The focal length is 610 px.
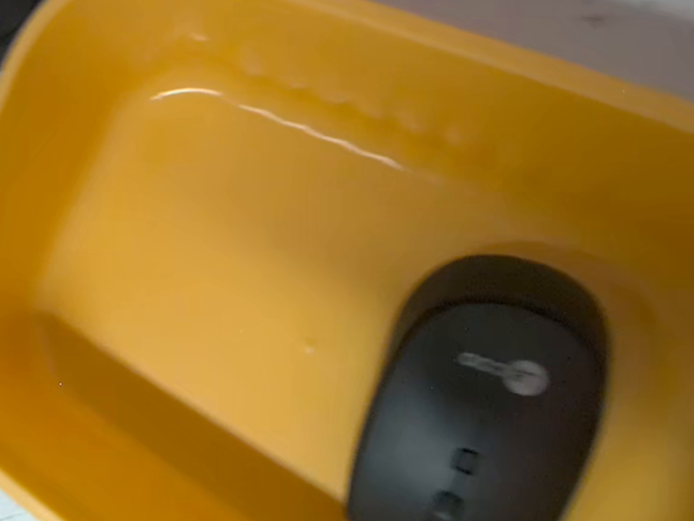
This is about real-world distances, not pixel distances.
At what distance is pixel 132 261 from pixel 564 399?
15.2 cm

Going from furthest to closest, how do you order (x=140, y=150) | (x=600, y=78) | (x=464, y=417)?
1. (x=140, y=150)
2. (x=464, y=417)
3. (x=600, y=78)

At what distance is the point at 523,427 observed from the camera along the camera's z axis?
0.197 metres

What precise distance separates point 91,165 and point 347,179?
0.341 feet

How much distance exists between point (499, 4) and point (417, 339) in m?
0.116

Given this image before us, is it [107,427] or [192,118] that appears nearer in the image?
[107,427]

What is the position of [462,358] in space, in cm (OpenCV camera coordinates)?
(3.1, 2.7, 20.1)

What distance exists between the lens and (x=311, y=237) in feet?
0.785

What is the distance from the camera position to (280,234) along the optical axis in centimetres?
24.0

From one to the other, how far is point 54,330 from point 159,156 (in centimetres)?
8.2

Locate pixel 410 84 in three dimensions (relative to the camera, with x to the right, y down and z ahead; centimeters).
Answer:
(1.5, -4.7, 20.3)

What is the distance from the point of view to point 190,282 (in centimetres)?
23.9

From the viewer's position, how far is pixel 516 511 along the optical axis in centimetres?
19.7

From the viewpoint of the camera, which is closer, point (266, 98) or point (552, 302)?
point (552, 302)

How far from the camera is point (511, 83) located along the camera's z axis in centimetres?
18.3

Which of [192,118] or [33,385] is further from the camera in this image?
[192,118]

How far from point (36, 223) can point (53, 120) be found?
0.040m

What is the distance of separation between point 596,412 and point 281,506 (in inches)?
3.91

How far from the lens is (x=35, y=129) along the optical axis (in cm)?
21.0

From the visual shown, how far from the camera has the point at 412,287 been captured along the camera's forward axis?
235 mm

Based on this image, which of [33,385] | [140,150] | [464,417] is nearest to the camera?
[464,417]

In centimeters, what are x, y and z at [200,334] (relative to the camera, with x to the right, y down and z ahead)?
(-5.6, 2.6, 23.5)

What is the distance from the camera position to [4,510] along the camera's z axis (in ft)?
0.752
